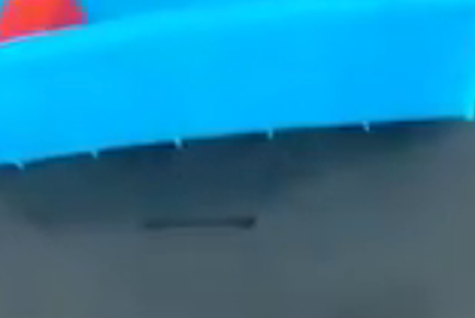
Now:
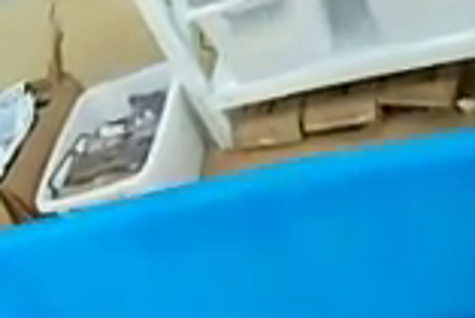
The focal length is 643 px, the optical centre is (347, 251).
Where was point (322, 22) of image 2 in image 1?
out of view
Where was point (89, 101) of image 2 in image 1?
out of view
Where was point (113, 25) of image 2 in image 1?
out of view
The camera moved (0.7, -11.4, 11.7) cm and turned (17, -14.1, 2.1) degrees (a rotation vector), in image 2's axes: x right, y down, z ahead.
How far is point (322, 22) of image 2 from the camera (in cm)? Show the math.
Match in image 1: out of view, so can't triangulate
Depth ≈ 125.6 cm
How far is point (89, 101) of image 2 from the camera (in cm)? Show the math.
Match in image 1: out of view, so can't triangulate
Depth ≈ 150.8 cm
